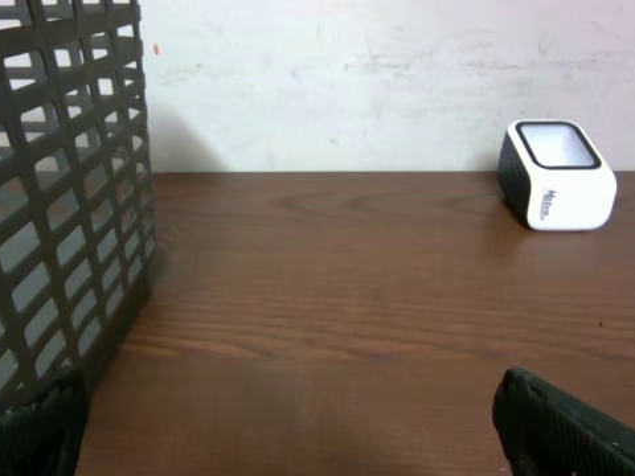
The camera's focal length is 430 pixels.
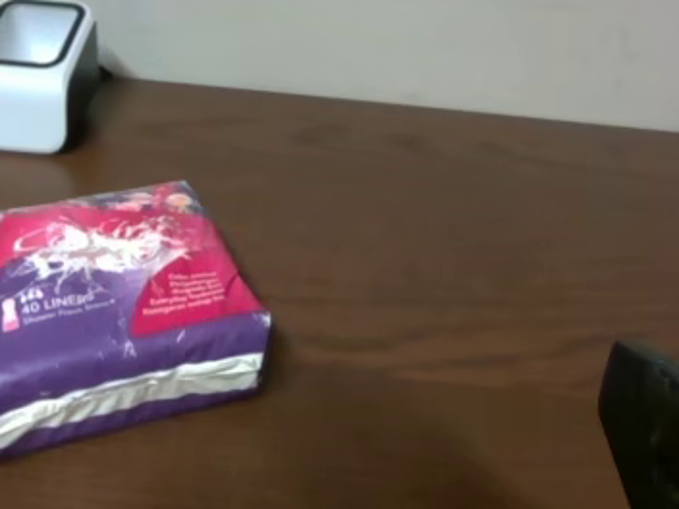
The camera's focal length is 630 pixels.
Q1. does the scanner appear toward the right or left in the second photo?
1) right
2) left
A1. 2

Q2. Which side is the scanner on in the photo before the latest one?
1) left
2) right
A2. 2

